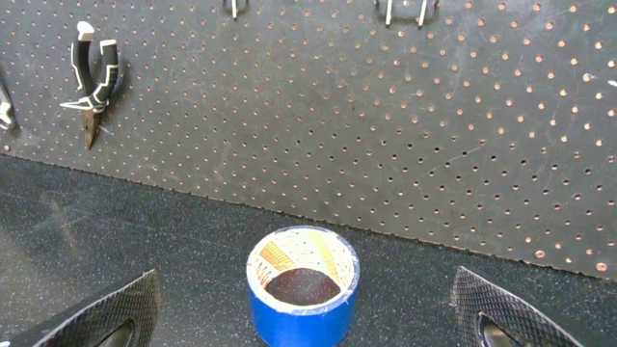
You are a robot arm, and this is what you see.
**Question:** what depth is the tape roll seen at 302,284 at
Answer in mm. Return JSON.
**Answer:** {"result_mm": 290}

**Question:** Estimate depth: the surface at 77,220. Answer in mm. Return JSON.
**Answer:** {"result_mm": 363}

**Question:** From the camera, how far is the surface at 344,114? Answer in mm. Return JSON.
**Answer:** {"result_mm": 328}

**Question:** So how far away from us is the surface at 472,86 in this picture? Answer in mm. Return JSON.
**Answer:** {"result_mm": 287}

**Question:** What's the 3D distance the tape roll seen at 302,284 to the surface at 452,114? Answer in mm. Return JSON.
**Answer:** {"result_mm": 214}

